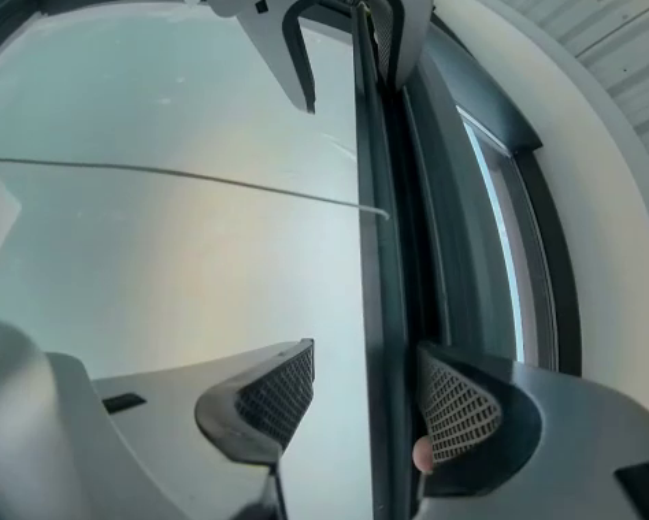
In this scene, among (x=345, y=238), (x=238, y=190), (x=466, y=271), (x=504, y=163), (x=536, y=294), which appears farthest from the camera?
(x=504, y=163)

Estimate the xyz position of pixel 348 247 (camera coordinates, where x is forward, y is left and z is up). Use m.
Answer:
(0.189, -0.022, 0.012)

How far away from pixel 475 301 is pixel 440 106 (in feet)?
0.403

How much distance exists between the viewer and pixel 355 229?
195 millimetres

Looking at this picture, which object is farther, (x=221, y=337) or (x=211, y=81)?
(x=211, y=81)

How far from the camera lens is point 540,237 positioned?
429 mm

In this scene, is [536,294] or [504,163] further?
[504,163]

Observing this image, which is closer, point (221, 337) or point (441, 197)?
point (441, 197)

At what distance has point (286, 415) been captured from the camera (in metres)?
0.081

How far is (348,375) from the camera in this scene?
165 millimetres

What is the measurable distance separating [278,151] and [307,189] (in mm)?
48

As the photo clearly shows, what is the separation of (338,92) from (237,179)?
0.631 feet

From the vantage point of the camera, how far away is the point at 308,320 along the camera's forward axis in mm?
164

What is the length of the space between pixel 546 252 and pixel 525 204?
173 millimetres

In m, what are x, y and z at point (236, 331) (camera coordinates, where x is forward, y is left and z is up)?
(0.145, 0.065, -0.052)

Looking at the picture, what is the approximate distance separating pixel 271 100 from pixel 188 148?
105mm

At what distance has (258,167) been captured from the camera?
0.174m

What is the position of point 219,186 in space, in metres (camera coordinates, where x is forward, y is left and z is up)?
(0.160, 0.088, 0.059)

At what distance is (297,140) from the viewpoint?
0.193 metres

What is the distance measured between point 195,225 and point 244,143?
3.47 inches

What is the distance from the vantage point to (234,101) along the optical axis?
0.579 feet

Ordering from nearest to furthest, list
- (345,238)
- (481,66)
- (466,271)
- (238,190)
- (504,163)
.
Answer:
(466,271)
(238,190)
(345,238)
(481,66)
(504,163)

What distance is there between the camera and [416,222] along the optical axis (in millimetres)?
101
